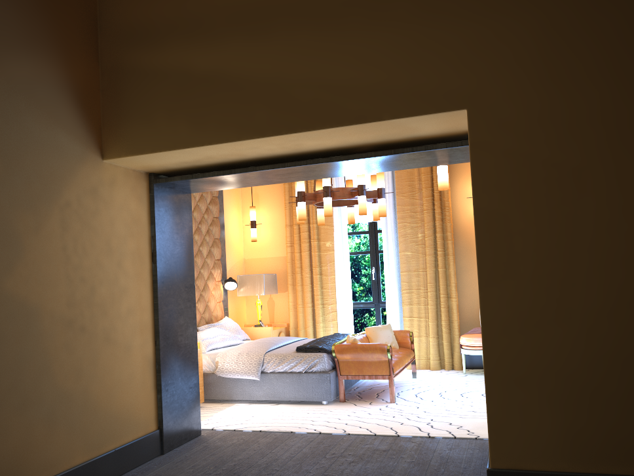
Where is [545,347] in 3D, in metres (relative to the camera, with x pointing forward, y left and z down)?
(3.12, -1.23, 0.59)

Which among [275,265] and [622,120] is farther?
[275,265]

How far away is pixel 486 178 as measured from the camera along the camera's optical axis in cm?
327

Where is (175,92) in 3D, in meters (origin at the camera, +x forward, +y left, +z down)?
(3.93, 0.96, -0.98)

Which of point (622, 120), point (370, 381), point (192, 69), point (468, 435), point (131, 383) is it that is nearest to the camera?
point (622, 120)

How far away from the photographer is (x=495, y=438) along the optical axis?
3173 millimetres

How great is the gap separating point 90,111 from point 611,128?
325 centimetres

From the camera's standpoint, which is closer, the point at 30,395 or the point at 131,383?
the point at 30,395

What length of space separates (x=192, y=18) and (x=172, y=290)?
2095 millimetres

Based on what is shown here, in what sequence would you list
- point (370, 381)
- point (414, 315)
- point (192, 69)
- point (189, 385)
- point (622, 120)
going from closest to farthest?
point (622, 120)
point (192, 69)
point (189, 385)
point (370, 381)
point (414, 315)

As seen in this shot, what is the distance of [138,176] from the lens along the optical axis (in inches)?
176

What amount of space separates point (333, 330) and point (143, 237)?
4.37m

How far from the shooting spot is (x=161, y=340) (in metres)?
4.52

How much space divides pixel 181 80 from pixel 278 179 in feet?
3.78

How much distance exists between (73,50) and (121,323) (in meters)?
1.89

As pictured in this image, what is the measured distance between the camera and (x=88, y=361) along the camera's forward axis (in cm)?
377

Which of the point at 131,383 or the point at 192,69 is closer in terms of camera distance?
the point at 192,69

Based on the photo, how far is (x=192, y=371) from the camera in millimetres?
4927

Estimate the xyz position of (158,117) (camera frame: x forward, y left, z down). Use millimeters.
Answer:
(3963, 1076, -821)

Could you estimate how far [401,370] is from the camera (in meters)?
6.33

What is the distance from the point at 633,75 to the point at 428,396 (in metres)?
3.93

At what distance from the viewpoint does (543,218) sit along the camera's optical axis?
125 inches

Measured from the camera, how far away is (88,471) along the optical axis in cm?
366
